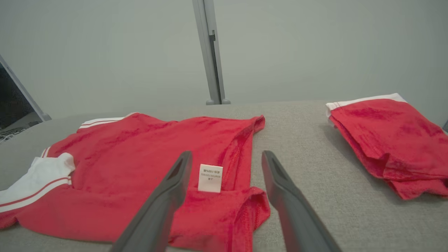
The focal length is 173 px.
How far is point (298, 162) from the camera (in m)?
0.24
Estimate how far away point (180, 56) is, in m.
0.69
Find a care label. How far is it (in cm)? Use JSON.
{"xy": [210, 178], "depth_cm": 19.2}
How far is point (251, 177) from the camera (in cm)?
22.8
